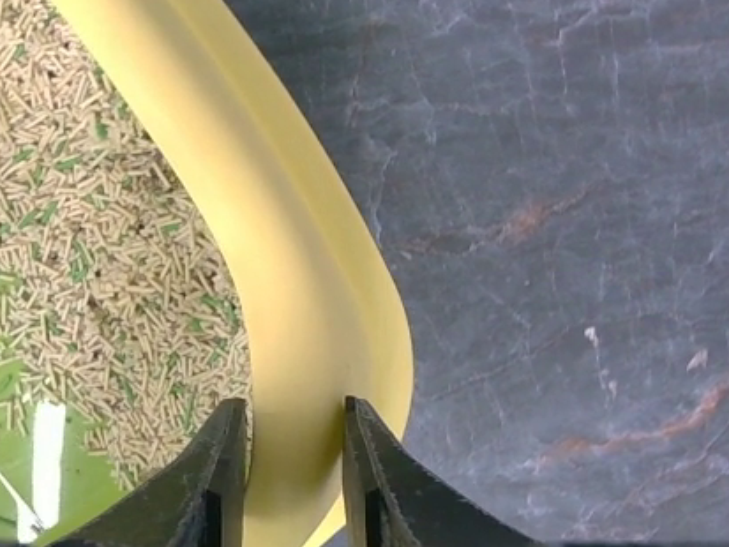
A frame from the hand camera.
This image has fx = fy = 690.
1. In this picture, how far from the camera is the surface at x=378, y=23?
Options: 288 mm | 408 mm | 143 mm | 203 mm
288 mm
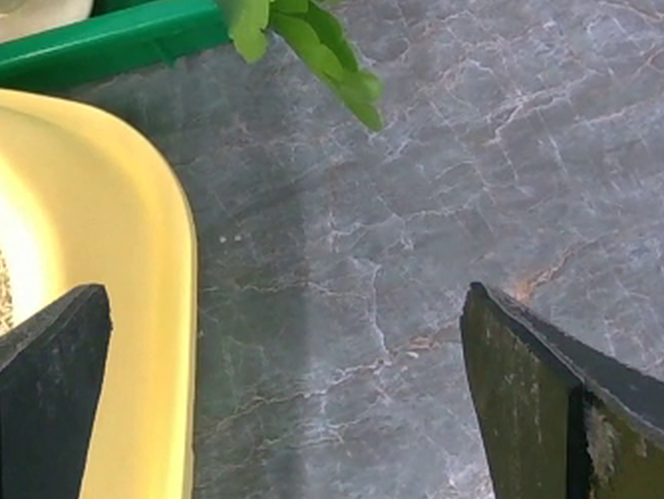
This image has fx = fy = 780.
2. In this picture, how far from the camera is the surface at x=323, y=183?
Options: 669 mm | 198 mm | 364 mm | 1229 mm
364 mm
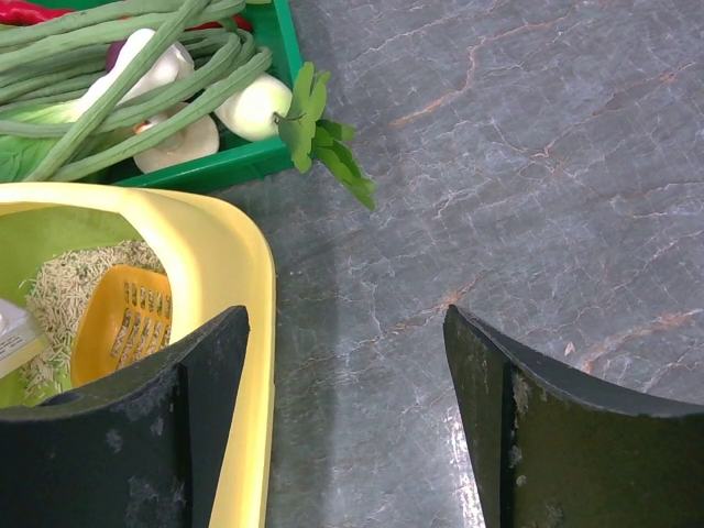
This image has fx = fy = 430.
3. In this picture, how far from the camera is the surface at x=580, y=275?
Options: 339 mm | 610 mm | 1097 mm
339 mm
